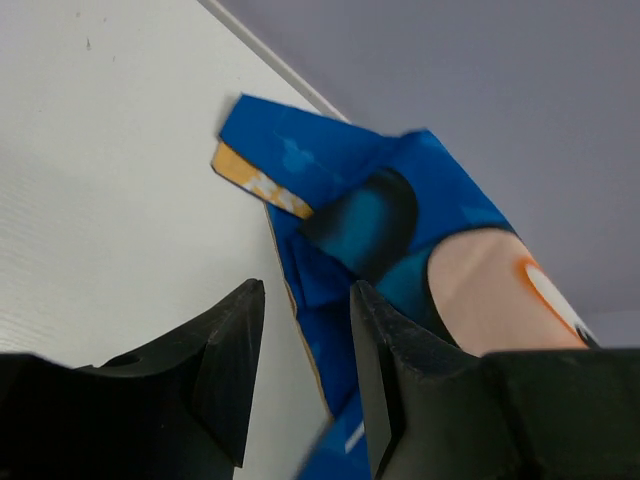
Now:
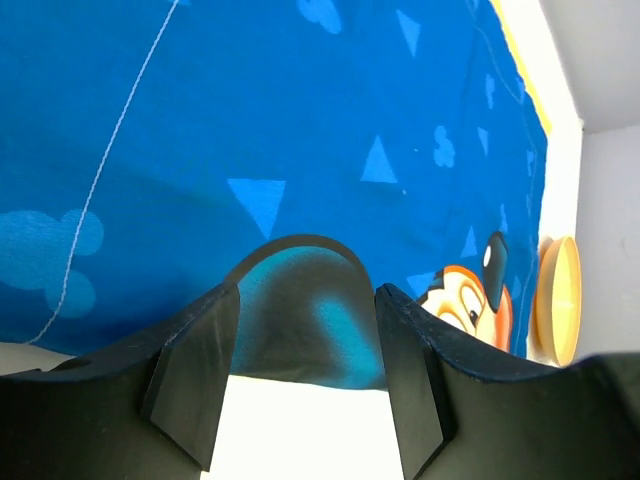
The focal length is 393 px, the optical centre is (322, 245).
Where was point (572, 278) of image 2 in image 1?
out of view
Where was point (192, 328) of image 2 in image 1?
on the gripper
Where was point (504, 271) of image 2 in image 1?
out of view
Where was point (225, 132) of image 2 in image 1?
out of view
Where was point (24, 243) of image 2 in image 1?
out of view
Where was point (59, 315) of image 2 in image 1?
out of view
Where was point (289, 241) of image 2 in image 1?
out of view
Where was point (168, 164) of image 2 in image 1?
out of view
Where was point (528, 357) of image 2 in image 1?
on the gripper
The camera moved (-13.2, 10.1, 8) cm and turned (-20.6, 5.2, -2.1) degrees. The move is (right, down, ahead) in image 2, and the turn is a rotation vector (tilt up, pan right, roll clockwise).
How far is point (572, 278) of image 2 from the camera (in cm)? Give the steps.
In image 1: out of view, so can't triangulate
Depth by eye ≈ 64.7 cm
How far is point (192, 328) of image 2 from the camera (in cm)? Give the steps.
In image 1: it moves with the camera, so can't triangulate
Depth by eye ≈ 10.5 cm
